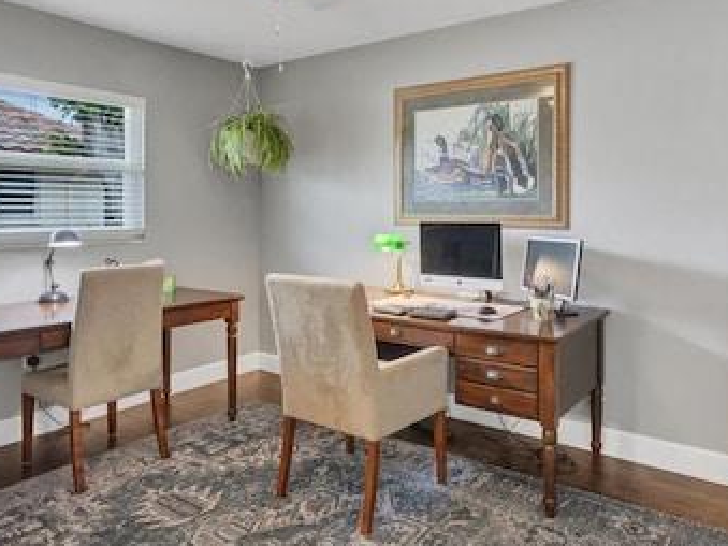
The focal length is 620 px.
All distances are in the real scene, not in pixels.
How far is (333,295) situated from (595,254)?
1500mm

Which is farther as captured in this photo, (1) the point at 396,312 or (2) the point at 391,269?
(2) the point at 391,269

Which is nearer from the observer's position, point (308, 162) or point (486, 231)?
point (486, 231)

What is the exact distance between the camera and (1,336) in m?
2.71

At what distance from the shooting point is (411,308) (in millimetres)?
3080

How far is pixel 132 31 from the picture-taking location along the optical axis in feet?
12.0

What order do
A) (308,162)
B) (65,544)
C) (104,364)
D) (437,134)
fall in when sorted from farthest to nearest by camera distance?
(308,162)
(437,134)
(104,364)
(65,544)

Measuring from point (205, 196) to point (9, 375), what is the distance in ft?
5.24

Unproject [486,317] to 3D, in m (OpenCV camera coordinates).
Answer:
(0.58, 0.20, 2.90)

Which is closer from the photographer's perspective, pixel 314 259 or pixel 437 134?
pixel 437 134

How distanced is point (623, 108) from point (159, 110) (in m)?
2.80

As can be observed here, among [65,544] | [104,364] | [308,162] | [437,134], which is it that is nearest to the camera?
[65,544]

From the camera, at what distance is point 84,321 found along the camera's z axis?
2.73 metres

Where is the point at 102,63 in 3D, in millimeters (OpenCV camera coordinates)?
(-1555, -1254, 3631)

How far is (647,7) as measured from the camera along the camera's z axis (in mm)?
2830

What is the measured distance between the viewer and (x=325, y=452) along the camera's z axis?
315 centimetres

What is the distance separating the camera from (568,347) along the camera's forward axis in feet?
8.57

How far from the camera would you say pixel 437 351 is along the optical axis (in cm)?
269

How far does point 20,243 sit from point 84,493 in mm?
1422

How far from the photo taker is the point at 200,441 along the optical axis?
330 centimetres

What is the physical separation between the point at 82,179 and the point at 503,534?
2960 millimetres

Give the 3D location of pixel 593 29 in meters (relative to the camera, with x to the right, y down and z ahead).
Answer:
(1.16, -1.24, 2.99)

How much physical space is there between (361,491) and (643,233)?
5.82ft
